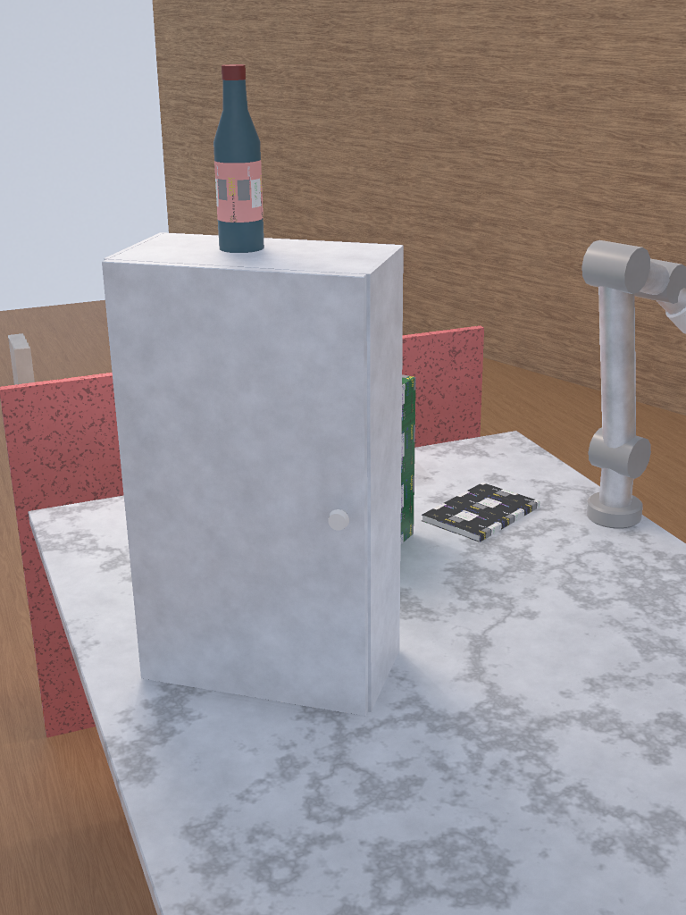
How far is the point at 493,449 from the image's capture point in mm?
2504

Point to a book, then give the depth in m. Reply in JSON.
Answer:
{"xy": [481, 511], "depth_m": 2.181}

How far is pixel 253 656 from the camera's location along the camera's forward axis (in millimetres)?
1610

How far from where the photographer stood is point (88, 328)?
230.48 inches

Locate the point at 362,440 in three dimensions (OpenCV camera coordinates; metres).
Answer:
(0.024, -0.021, 1.433)

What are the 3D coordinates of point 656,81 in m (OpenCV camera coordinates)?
(1.189, -1.423, 4.279)

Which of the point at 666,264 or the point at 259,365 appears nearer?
the point at 259,365

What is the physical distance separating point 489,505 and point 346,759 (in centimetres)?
81.3

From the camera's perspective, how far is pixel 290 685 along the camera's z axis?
161.1 cm

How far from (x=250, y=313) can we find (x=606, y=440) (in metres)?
0.931

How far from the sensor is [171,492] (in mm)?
1546

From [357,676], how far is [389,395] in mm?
394

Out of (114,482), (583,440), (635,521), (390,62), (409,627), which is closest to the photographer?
(409,627)

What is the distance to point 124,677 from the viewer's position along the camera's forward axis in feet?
5.556

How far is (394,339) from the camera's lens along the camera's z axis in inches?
59.67

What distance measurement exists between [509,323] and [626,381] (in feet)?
10.396

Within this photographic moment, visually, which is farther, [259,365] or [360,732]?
[360,732]

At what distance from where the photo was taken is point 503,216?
5007 mm
